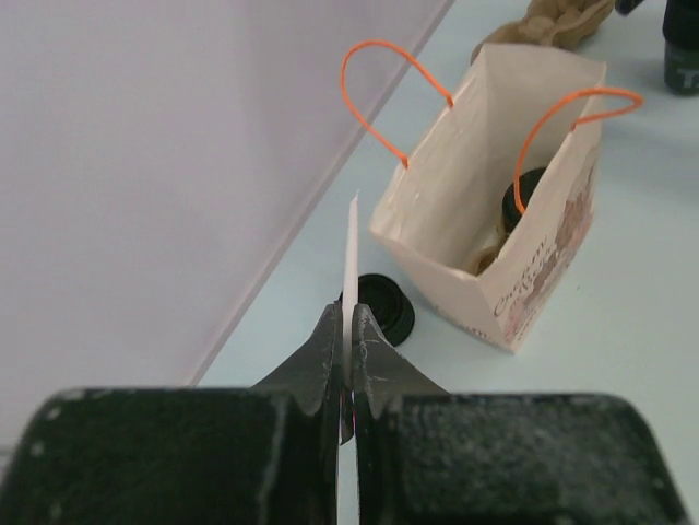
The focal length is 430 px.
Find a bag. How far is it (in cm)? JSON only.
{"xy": [513, 117], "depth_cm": 45.3}
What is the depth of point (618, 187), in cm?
55.6
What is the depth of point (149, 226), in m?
0.61
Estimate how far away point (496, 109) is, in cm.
45.1
